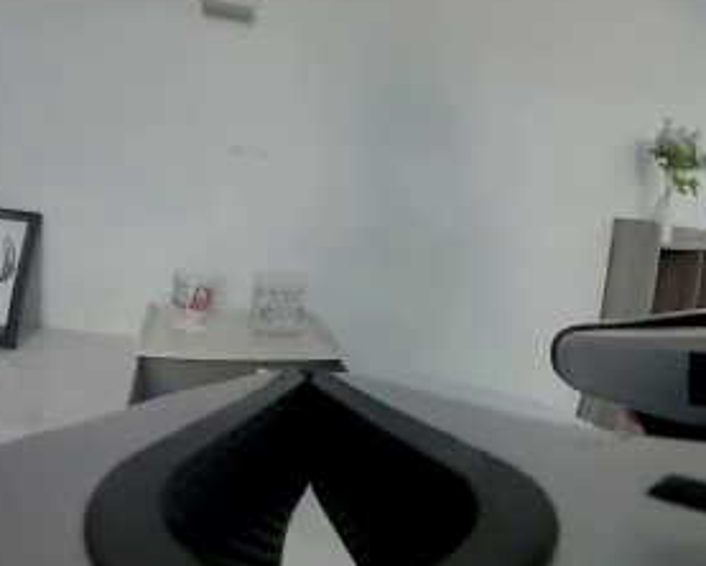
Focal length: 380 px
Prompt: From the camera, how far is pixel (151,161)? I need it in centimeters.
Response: 50.6 cm.

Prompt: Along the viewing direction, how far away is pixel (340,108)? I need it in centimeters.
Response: 59.2 cm.

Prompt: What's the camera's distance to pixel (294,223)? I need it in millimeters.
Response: 611 mm.

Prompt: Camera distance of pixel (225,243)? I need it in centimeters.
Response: 57.8 cm.

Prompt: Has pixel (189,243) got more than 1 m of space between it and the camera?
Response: Nope.

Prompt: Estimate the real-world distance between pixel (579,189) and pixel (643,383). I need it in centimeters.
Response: 86.9 cm.

